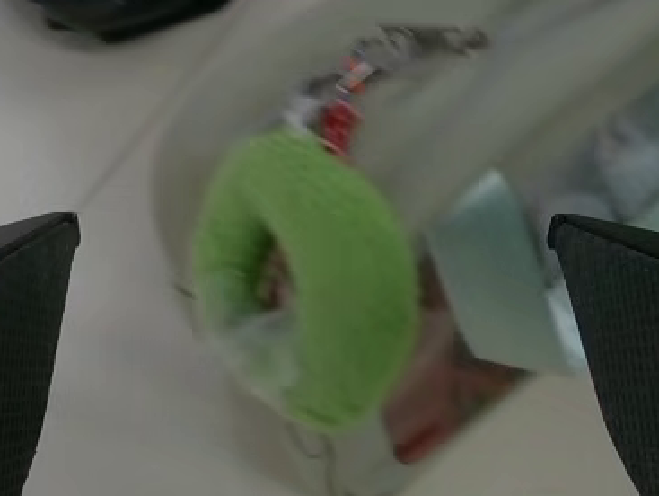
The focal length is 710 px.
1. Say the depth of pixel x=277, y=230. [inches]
Roughly 6.0 in from the viewpoint.
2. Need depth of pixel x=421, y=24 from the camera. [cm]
It's 19.1 cm away.
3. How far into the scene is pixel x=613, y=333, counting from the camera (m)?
About 0.092 m.
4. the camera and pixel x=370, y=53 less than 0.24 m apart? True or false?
true
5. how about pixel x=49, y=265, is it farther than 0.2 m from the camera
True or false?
false
